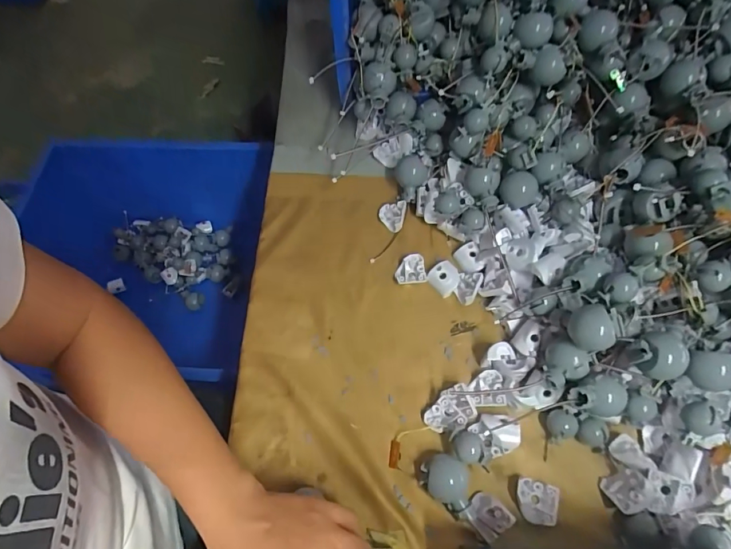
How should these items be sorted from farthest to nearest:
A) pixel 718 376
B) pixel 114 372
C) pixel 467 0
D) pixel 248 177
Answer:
pixel 248 177 → pixel 467 0 → pixel 718 376 → pixel 114 372

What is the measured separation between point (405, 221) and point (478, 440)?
239 mm

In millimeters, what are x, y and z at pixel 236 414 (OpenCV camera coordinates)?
(-121, 131, 408)

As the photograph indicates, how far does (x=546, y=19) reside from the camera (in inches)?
18.52

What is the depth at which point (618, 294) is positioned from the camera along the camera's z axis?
0.376 m

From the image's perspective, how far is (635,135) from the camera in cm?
49.5

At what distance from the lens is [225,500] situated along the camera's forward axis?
29.9 centimetres

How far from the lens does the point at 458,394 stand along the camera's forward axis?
1.284ft

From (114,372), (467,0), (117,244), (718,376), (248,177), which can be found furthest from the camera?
(117,244)

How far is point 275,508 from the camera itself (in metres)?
0.308

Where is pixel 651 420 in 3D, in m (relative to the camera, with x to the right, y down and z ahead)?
(0.243, 0.125, 0.387)

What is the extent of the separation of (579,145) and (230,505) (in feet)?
1.622

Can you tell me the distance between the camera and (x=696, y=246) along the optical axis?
405 mm

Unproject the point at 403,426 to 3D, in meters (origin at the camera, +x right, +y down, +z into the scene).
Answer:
(0.033, 0.137, 0.397)

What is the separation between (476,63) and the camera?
486 mm

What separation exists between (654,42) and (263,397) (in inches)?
21.36

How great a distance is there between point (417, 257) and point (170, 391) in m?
0.268

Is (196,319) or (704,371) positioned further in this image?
(196,319)

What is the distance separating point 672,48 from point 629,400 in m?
0.384

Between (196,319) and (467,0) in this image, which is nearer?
(467,0)

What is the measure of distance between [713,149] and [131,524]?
63.9 cm

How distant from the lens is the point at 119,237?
0.973m

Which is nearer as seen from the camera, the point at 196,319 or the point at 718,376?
the point at 718,376
